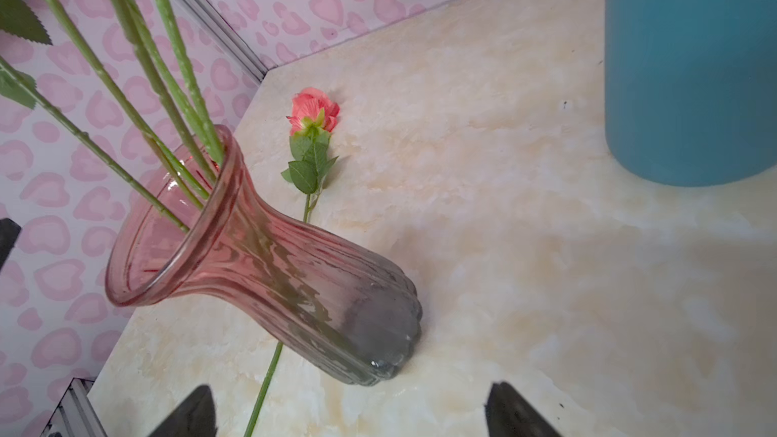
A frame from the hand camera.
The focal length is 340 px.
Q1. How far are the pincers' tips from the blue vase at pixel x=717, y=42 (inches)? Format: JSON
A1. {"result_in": 8.5}

